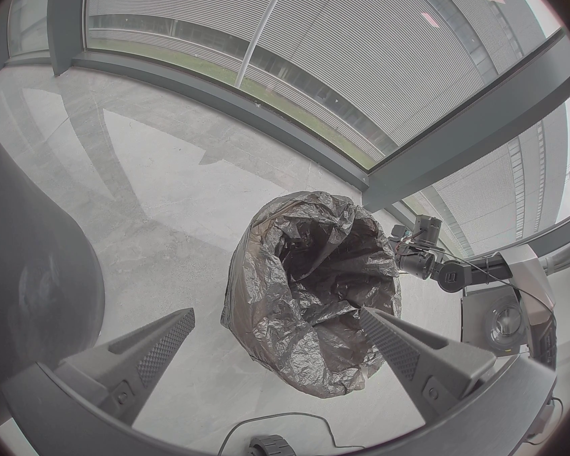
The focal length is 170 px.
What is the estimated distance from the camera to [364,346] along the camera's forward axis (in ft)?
0.65

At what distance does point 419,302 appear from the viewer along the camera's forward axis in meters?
0.70

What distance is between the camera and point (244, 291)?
0.427 feet

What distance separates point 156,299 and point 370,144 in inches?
30.84

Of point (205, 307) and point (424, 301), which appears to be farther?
point (424, 301)

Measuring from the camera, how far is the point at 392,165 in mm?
571

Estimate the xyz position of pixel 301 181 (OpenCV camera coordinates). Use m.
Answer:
(0.052, -0.147, 0.538)

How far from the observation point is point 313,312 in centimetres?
27.2

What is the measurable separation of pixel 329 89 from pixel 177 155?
1.615 ft

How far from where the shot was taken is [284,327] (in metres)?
0.14

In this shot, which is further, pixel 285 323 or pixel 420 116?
pixel 420 116

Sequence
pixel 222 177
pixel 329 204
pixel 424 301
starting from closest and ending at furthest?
pixel 329 204
pixel 222 177
pixel 424 301

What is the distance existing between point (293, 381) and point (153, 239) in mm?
340

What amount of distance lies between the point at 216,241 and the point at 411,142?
70.4 cm

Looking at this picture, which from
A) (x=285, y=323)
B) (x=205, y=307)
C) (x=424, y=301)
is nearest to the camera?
(x=285, y=323)

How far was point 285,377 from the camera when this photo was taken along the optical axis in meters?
0.12

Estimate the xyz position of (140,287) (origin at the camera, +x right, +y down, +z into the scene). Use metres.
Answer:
(-0.272, 0.115, 0.255)

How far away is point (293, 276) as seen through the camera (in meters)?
0.29

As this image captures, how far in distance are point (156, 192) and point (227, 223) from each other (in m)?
0.18

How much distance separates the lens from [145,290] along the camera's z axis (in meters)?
0.26

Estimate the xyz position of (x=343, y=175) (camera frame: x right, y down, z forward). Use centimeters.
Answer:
(22.5, -20.1, 63.3)

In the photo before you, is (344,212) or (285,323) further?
(344,212)

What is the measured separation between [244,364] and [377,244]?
0.35 m
